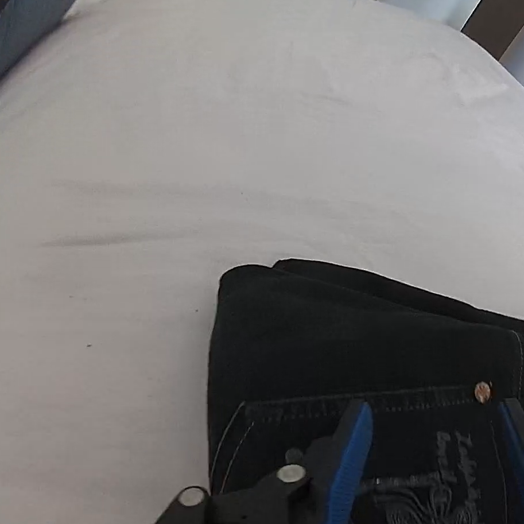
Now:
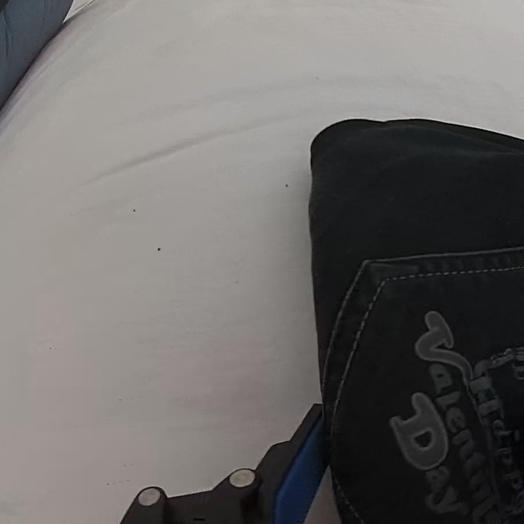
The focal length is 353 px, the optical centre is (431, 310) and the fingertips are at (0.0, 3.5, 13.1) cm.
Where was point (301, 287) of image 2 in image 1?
[198, 410]
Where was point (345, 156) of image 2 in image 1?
[241, 304]
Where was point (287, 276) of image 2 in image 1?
[189, 398]
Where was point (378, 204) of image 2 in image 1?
[263, 357]
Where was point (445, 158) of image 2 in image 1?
[324, 318]
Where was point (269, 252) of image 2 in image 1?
[177, 373]
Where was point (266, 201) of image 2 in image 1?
[177, 321]
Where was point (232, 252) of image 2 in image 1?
[147, 367]
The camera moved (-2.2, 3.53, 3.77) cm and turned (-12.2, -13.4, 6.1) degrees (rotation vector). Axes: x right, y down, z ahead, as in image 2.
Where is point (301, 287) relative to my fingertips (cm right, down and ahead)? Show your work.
Match in image 1: (198, 410)
Lens distortion: too large to triangulate
Depth ≈ 15.6 cm
Right of the camera ≈ -6.0 cm
Down from the camera ≈ -1.1 cm
Offset = (right, down, depth) - fingertips = (-6.0, -1.1, 15.6) - (0.0, 3.5, 13.1) = (-6.0, -4.6, 2.5) cm
Between the fingers? no
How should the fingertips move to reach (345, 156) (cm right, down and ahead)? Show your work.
Match in image 1: (241, 304)
Lens distortion: too large to triangulate
Depth ≈ 15.3 cm
Right of the camera ≈ -4.1 cm
Down from the camera ≈ -7.3 cm
Offset = (right, down, depth) - fingertips = (-4.1, -7.3, 15.3) - (0.0, 3.5, 13.1) = (-4.1, -10.8, 2.2) cm
Between the fingers? no
